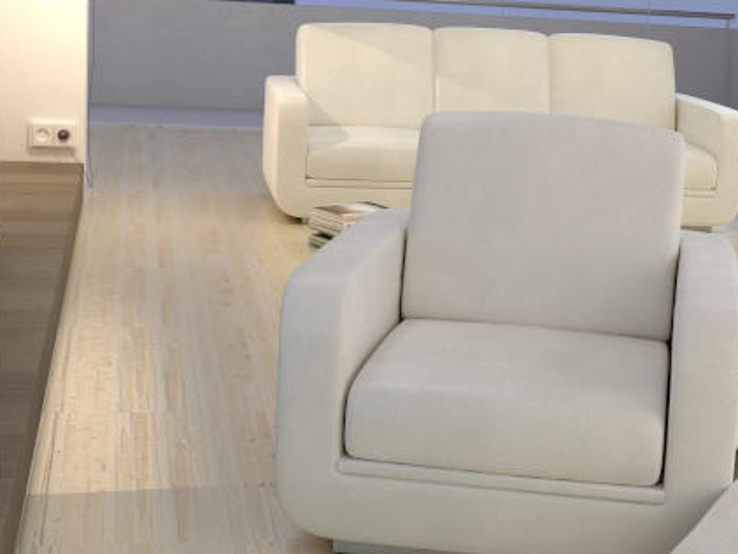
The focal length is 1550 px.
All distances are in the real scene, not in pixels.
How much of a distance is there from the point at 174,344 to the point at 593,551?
2.03 m

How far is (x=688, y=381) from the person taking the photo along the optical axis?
2963 millimetres

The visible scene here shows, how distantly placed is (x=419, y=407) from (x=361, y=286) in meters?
0.30

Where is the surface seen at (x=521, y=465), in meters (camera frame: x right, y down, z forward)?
(0.30, 0.37, 3.06)

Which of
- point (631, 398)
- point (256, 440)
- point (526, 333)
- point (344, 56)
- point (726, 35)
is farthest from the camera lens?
point (726, 35)

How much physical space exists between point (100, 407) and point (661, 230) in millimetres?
1559

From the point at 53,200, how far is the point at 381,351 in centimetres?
319

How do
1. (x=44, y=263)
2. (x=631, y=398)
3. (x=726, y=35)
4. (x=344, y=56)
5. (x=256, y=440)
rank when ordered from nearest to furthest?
(x=631, y=398) → (x=256, y=440) → (x=44, y=263) → (x=344, y=56) → (x=726, y=35)

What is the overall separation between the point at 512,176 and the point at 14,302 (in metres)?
1.66

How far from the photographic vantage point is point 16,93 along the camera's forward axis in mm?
7112

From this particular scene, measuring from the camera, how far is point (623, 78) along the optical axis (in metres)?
7.52

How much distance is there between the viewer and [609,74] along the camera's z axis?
751 centimetres

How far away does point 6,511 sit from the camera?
2.94 m

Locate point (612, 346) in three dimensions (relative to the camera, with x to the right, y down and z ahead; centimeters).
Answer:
(54, 15, 340)

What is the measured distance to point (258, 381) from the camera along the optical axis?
4429 millimetres

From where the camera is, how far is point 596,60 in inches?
296

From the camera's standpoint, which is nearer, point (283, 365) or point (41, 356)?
point (283, 365)

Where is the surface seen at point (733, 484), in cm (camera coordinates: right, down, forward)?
(71, 41, 299)

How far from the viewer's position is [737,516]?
2907 millimetres

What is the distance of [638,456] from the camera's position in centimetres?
301

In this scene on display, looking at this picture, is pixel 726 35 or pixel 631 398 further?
pixel 726 35

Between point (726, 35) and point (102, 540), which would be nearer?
point (102, 540)

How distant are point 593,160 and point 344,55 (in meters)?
3.90
